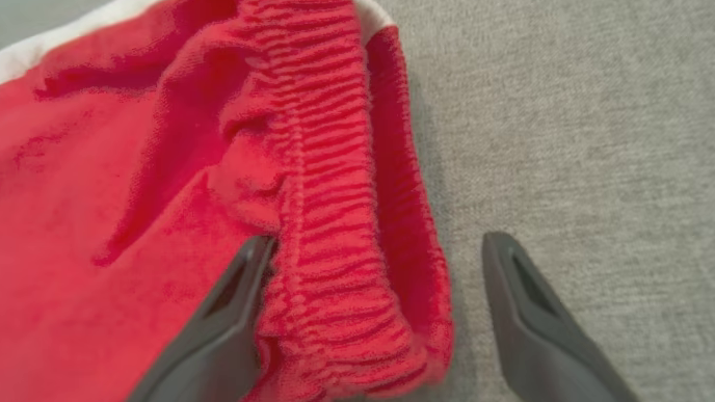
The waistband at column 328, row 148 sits 9.5 centimeters from the camera.
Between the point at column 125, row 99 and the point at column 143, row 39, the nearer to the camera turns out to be the point at column 143, row 39.
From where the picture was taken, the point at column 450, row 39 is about 15.8 centimeters away.
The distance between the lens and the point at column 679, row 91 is 12.0 centimeters.
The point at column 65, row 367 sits 12.3 centimeters from the camera.
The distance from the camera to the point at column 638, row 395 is 9.2 centimeters.
